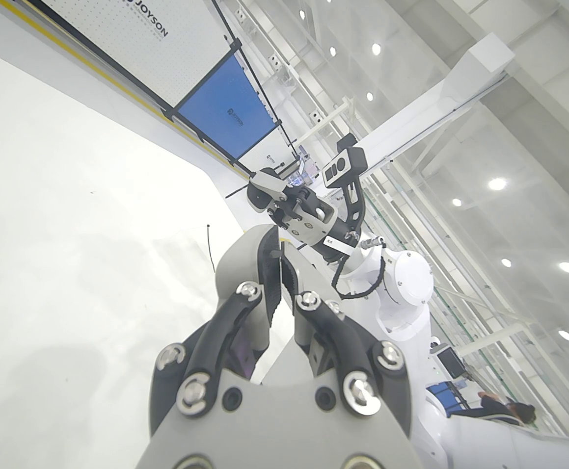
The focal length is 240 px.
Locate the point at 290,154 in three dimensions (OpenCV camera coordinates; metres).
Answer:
(0.104, -1.419, 3.990)

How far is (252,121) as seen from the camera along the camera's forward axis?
9.324 ft

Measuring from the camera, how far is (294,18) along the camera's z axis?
5.111 metres

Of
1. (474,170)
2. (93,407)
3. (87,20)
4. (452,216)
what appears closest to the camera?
(93,407)

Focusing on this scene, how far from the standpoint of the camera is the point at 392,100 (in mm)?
4216

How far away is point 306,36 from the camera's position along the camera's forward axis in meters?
5.184

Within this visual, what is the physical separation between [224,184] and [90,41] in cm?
148.3

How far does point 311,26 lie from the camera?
4.934m

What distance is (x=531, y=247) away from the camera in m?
3.286

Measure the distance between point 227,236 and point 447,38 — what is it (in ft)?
13.490

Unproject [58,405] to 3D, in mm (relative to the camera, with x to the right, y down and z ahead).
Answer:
(-173, 131, 155)

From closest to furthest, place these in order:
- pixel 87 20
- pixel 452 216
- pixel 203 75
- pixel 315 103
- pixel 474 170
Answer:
pixel 87 20
pixel 203 75
pixel 474 170
pixel 452 216
pixel 315 103

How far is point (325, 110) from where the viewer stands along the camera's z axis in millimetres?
5287

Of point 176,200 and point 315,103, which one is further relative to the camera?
point 315,103

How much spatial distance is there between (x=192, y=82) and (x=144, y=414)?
255.3 centimetres

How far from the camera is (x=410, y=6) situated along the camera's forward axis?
307.7 centimetres

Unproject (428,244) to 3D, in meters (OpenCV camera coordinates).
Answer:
(3.228, 0.227, 5.076)

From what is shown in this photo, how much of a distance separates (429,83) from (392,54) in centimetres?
83.4

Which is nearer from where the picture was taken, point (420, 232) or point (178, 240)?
point (178, 240)

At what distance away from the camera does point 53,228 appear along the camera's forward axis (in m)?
0.229

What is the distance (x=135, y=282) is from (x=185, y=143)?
2351 millimetres

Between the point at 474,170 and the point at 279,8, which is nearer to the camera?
the point at 474,170

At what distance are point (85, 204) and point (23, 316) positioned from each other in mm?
159
